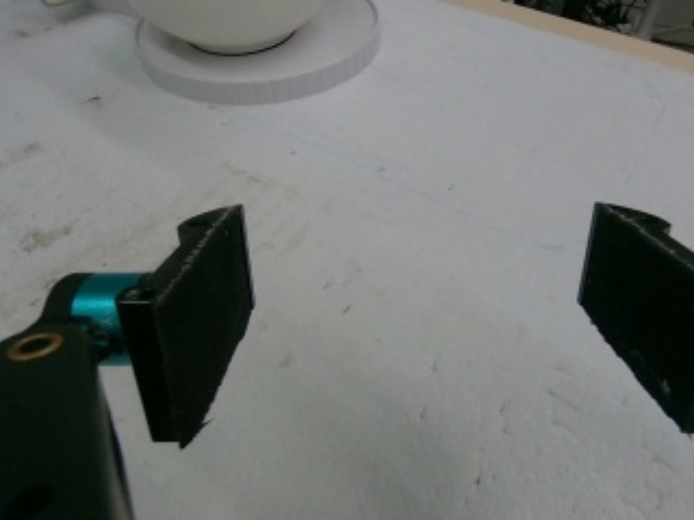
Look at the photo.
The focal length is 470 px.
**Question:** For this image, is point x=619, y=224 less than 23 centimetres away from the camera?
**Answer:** yep

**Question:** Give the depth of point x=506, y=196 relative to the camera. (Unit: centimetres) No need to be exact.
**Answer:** The camera is 23 centimetres from point x=506, y=196.

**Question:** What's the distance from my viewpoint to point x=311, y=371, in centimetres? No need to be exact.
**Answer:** Maybe 17 centimetres.

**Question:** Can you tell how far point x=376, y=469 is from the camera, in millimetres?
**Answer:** I'd estimate 149 millimetres.

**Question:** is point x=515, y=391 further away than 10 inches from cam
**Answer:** nope

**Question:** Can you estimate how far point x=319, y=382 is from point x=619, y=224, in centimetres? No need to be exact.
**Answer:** Around 11 centimetres, point to point.

